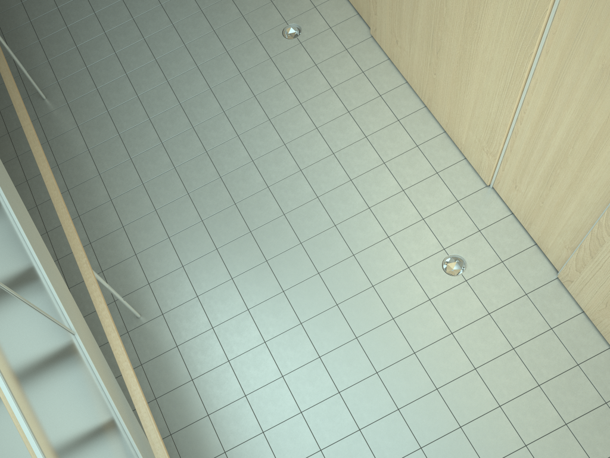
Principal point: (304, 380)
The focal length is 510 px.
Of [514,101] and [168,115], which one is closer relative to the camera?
[514,101]

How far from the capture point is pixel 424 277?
400 cm

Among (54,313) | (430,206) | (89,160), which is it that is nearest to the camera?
(54,313)

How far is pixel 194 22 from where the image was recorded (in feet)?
16.6

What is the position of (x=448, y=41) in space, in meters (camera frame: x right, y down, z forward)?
(1.05, -2.48, 3.70)

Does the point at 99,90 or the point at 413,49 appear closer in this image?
the point at 413,49

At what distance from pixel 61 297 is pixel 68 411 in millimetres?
936

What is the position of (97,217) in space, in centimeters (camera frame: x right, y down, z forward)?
(-187, -147, 455)

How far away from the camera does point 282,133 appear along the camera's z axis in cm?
456

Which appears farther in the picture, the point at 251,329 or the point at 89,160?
the point at 89,160

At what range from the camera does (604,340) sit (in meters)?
3.69

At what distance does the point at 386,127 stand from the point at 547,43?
5.61ft

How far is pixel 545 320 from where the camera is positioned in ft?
12.4

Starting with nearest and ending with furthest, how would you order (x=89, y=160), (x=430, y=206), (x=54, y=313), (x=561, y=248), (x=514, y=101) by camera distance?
(x=54, y=313) < (x=514, y=101) < (x=561, y=248) < (x=430, y=206) < (x=89, y=160)

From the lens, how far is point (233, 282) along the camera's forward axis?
4194 mm

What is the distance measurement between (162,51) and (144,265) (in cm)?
236

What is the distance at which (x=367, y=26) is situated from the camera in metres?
4.79

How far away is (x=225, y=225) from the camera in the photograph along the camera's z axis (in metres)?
4.36

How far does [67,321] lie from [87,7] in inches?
173

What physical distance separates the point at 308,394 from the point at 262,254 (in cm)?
128

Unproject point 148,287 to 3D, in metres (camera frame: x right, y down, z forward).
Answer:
(-1.33, -0.78, 4.28)

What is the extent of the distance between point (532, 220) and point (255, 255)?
7.19ft

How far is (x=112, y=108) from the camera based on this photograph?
16.0 feet
